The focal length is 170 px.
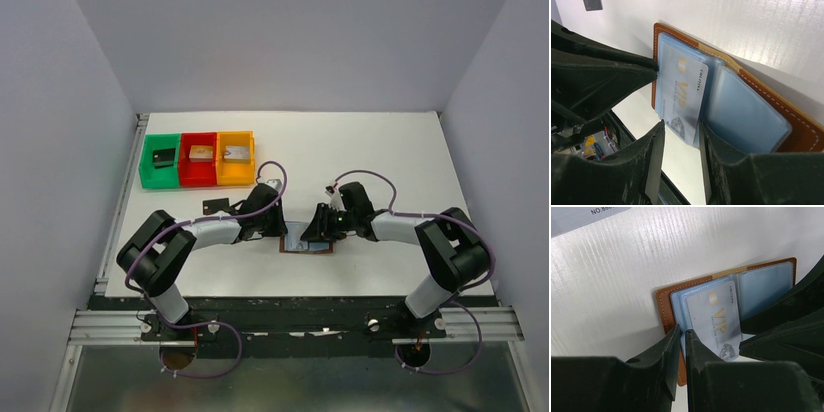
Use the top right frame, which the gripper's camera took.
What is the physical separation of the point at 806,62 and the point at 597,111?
167 millimetres

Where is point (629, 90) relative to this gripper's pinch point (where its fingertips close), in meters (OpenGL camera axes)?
(-0.051, 0.032, -0.013)

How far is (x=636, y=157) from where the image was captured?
0.241 ft

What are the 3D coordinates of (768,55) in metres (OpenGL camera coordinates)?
(0.046, 0.028, -0.096)

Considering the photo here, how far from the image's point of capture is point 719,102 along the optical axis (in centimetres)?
12.2

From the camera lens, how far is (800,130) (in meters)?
0.092

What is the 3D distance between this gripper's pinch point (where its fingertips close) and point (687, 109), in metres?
0.015

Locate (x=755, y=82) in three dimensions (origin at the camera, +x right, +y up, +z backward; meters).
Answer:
(0.041, 0.013, -0.102)

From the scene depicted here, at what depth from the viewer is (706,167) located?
0.313ft

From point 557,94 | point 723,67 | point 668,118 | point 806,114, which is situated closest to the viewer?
point 806,114

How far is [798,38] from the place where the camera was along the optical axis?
82mm

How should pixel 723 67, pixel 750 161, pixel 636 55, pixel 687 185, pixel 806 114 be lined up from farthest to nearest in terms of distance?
pixel 687 185 → pixel 636 55 → pixel 723 67 → pixel 806 114 → pixel 750 161

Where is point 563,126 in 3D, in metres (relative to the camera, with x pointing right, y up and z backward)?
(-0.109, -0.020, -0.145)

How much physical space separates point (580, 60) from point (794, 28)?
144mm

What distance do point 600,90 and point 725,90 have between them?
0.111 metres

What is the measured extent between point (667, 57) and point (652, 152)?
8.8 centimetres

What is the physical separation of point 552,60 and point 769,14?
0.465 feet

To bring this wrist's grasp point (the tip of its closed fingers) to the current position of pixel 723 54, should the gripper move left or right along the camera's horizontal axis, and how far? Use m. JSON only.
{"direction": "right", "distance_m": 0.031}

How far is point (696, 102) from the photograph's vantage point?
0.139 metres

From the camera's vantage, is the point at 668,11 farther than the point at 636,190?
Yes

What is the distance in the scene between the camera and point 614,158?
7.2cm

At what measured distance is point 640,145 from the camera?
92mm

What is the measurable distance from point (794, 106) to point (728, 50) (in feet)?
0.178

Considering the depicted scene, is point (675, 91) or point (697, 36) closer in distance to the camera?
point (697, 36)

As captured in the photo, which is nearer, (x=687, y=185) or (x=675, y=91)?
(x=675, y=91)

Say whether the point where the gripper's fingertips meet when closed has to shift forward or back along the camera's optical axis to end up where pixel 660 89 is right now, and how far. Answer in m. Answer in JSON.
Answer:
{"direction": "forward", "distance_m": 0.029}

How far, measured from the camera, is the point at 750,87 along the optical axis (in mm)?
102
